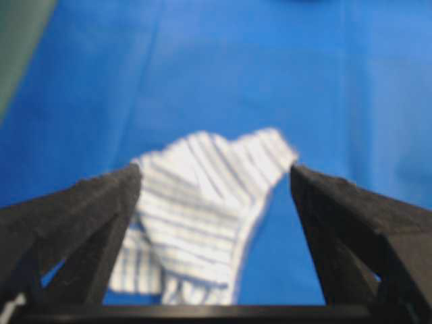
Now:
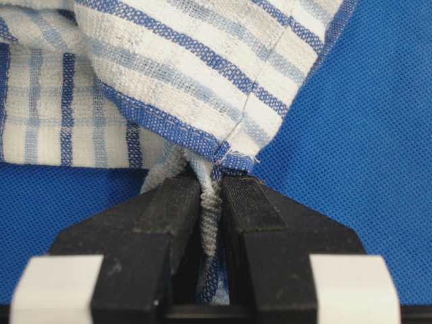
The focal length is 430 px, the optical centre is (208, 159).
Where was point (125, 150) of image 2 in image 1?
out of view
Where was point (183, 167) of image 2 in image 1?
out of view
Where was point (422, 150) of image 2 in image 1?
out of view
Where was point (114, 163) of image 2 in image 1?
out of view
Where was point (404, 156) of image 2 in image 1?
out of view
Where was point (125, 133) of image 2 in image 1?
out of view
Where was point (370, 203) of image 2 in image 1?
out of view
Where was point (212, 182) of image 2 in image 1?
out of view
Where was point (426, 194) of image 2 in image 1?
out of view
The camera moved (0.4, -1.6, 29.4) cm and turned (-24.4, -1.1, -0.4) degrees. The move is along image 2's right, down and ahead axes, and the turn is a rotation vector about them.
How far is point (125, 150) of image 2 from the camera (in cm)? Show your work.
Same point in image 1: out of view, so can't triangulate
Depth by eye ≈ 16.4 cm
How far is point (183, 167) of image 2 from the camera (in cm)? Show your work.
Same point in image 1: out of view, so can't triangulate
Depth by eye ≈ 14.8 cm
